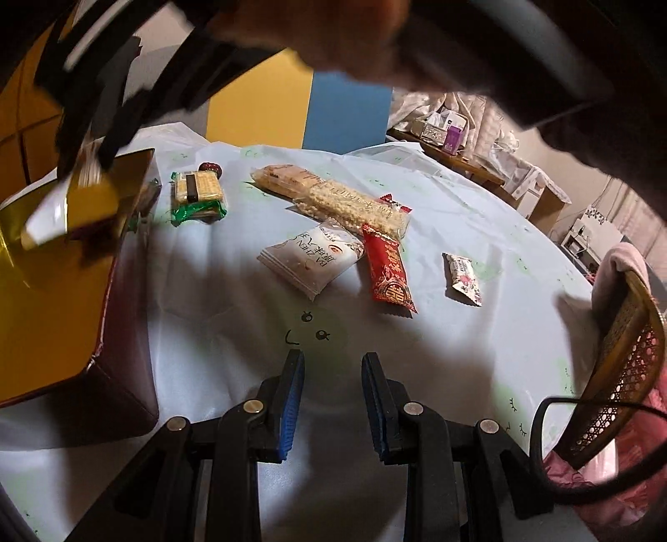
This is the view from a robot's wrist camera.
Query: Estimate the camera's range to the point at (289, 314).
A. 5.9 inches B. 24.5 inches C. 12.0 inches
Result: A. 5.9 inches
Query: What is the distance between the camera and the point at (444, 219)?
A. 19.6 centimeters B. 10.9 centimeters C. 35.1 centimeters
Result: C. 35.1 centimeters
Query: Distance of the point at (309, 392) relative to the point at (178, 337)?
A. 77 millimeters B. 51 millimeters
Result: A. 77 millimeters
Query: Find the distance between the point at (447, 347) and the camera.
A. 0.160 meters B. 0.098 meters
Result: A. 0.160 meters
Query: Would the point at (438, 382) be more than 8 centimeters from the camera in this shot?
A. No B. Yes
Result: B. Yes
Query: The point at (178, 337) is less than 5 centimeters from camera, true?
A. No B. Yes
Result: A. No
